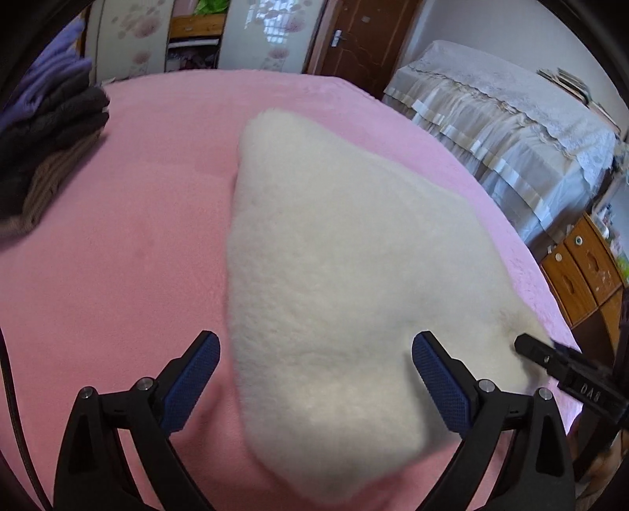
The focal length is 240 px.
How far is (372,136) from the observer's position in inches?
18.76

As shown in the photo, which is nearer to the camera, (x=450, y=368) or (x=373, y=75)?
(x=450, y=368)

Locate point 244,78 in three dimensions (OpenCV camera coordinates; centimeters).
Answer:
(-27.9, -76.1, 72.9)

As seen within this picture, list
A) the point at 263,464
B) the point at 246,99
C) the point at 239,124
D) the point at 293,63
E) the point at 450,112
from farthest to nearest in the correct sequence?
the point at 293,63
the point at 450,112
the point at 246,99
the point at 239,124
the point at 263,464

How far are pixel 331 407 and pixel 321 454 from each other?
0.024 m

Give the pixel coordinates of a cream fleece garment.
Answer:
[334,256]

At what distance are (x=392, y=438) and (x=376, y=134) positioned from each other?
573 mm

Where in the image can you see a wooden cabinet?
(590, 271)

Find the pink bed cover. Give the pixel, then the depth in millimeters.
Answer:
(118, 256), 162 millimeters

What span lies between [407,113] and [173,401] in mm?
1693

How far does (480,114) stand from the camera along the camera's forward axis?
803 mm

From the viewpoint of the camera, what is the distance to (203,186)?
9.53 inches

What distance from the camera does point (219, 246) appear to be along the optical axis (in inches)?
7.71

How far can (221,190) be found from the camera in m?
0.244

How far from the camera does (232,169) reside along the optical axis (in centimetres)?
27.9

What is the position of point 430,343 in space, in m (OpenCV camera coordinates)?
(0.054, 0.035, 0.099)

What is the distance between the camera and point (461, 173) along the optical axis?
0.492 m

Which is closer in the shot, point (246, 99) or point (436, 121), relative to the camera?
point (246, 99)

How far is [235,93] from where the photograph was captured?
0.541 metres

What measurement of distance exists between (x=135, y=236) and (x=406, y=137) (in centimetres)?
62.9
